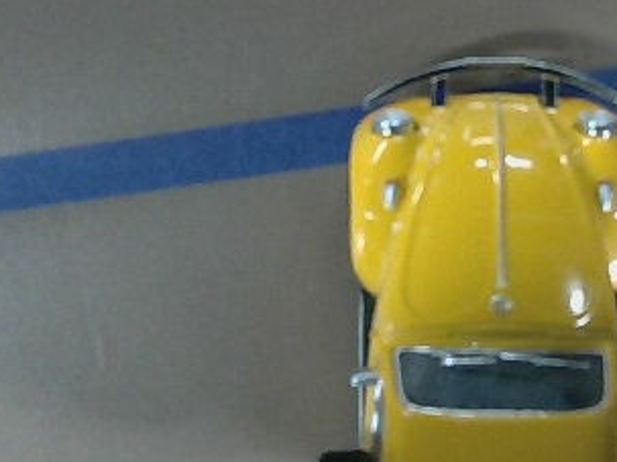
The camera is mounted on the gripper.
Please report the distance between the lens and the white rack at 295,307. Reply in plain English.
This photo doesn't show any white rack.

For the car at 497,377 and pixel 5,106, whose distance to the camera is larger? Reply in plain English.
Pixel 5,106 is deeper.

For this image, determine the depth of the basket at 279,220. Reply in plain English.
I don't see the basket anywhere in the frame.

